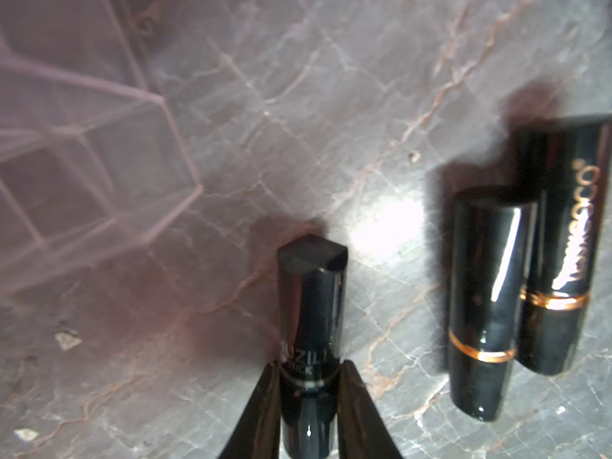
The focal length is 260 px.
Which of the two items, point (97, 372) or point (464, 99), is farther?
point (97, 372)

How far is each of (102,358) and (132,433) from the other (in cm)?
3.7

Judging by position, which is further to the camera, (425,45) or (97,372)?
(97,372)

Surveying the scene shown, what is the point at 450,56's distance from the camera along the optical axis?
0.228 ft

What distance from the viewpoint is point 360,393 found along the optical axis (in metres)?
0.08

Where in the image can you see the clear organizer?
[65, 159]

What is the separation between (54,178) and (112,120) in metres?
0.02

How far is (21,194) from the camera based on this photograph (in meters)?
0.07

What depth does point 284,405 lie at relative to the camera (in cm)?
8.5

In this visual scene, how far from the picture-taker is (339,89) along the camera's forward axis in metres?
0.07

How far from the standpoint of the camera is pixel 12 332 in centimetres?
8.5

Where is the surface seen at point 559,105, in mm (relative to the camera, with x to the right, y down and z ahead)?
(76, -35, 76)

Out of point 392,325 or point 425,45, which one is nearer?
point 425,45

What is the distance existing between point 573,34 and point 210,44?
9.9 cm

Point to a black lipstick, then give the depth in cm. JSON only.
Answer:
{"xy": [312, 301], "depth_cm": 7.2}

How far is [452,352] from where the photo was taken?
0.297 feet

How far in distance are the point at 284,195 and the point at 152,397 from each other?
9.0 centimetres

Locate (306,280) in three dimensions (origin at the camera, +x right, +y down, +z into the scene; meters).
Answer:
(0.000, 0.013, 0.069)

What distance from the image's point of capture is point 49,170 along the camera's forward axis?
0.07 m
